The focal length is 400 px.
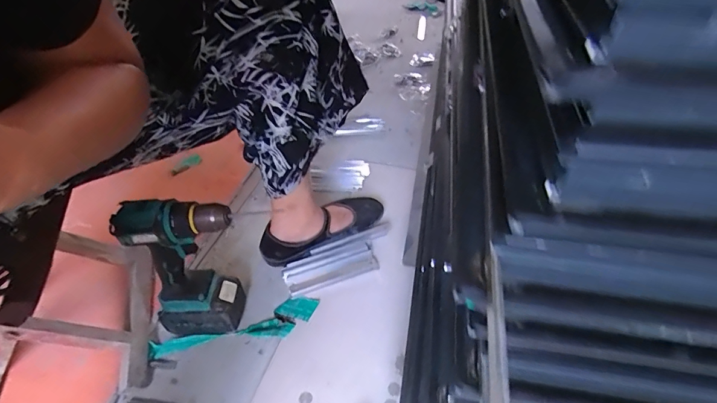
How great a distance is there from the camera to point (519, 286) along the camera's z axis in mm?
241

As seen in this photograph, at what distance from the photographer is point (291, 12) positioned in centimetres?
46.5

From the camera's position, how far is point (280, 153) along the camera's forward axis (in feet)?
1.921

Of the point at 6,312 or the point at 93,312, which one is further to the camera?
the point at 93,312

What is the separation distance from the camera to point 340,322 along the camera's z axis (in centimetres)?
67.0

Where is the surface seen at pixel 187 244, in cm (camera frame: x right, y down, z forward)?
(-23.1, 5.7, 54.2)

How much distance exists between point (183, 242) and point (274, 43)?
28.4 cm

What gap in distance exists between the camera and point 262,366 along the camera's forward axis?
2.032 ft

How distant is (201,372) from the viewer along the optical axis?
0.622 meters

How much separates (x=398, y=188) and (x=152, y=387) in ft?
1.922

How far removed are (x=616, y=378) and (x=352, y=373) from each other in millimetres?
389

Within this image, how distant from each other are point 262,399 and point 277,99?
0.423 meters

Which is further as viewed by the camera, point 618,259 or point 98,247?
point 98,247

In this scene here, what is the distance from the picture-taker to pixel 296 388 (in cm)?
59.1

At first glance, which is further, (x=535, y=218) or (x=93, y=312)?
(x=93, y=312)

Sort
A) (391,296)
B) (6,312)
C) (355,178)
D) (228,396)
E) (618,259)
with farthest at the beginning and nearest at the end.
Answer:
(355,178) → (391,296) → (228,396) → (6,312) → (618,259)

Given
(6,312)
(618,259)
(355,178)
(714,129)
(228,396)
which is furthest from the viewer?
(355,178)

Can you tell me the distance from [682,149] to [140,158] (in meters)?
0.559

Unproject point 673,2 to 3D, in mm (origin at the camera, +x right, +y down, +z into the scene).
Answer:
(108, -68, 138)

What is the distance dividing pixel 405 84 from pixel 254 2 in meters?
0.857

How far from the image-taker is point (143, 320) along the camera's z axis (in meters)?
0.657

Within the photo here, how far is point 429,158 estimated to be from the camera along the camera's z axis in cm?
87.7

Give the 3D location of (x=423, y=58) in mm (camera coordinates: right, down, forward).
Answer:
(218, -481, 1349)
